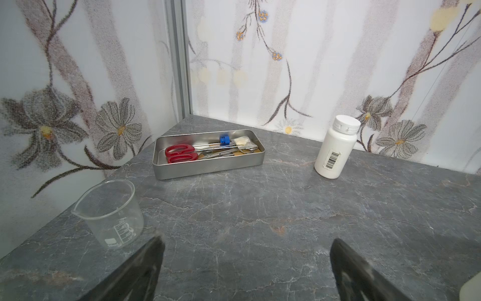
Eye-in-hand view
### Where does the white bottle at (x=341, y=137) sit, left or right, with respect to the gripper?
right

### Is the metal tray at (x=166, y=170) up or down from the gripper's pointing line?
down

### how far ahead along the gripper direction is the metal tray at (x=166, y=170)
around 6.7 in

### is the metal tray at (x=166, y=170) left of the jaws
yes

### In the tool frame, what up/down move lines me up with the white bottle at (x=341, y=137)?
down 1.1 in

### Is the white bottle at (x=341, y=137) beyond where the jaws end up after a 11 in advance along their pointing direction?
no

